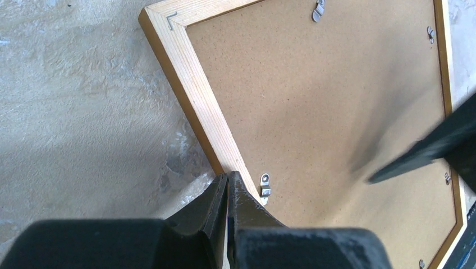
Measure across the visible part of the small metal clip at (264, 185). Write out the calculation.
Real size ≈ 2.3 cm
Edges: (264, 173), (266, 203)
Size in pixels = √((266 - 264)² + (203 - 173)²) = 30 px
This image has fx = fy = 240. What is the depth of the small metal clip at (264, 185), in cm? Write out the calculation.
Depth = focal length · real size / size in pixels = 240 · 2.3 / 30 = 18.4 cm
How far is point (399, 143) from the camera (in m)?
0.277
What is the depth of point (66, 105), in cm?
11.9
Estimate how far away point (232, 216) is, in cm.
8.2
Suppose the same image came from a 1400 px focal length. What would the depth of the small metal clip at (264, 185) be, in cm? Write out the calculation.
Depth = focal length · real size / size in pixels = 1400 · 2.3 / 30 = 107.3 cm
